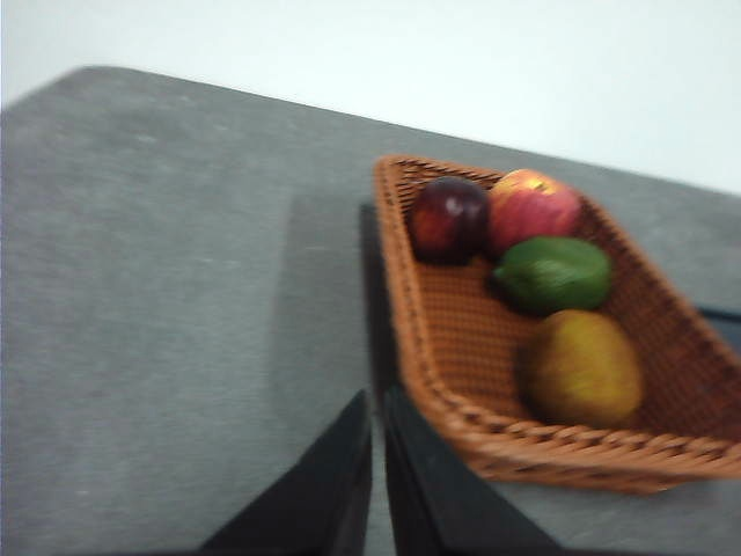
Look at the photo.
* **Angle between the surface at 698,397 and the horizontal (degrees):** 67
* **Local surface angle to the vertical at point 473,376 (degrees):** 88
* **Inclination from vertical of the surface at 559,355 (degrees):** 34
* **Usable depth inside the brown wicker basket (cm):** 5.3
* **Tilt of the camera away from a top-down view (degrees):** 57
